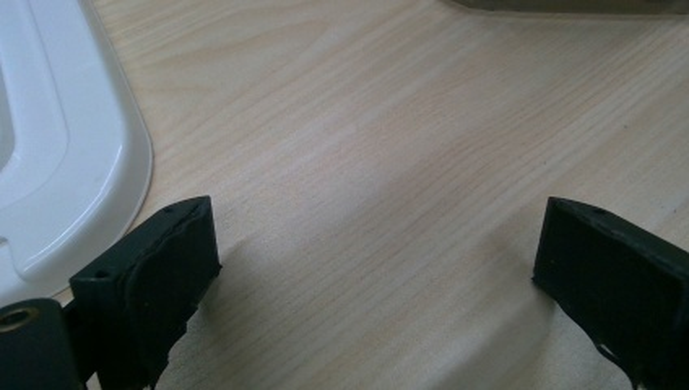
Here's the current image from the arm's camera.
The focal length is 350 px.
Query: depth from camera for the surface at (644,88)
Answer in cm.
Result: 12.9 centimeters
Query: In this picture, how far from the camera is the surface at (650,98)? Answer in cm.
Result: 12.7 centimeters
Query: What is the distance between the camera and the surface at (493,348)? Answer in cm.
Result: 9.2 centimeters
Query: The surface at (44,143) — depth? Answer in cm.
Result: 11.3 centimeters
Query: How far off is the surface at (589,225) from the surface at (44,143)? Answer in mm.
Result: 155 millimeters
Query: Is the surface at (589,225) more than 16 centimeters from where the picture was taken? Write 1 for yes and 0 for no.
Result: 0
